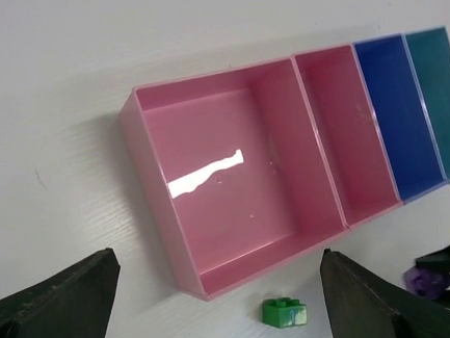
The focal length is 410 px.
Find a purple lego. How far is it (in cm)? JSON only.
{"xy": [424, 283], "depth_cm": 38.0}
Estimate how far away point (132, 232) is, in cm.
35.5
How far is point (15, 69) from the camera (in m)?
0.324
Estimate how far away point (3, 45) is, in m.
0.322
